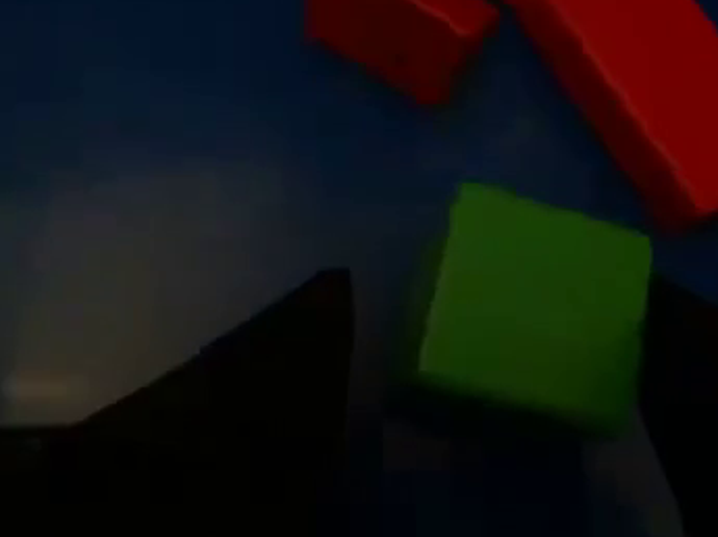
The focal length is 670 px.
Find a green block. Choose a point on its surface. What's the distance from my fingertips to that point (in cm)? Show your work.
Where the fingertips would meet: at (488, 296), depth ≈ 10.9 cm
Green block: at (537, 286), depth ≈ 9.3 cm
Ahead = object depth - fingertip depth = 9.3 - 10.9 = -1.6 cm
Right of the fingertips ≈ 0.5 cm
Down from the fingertips ≈ -0.4 cm
Total distance = √(ahead² + right² + down²) = √((-1.6)² + 0.5² + (-0.4)²) = 1.7 cm
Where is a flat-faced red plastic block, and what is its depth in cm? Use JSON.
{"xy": [650, 71], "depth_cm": 12.4}
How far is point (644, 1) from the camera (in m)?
0.13
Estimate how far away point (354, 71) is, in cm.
12.9
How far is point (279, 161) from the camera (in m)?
0.12
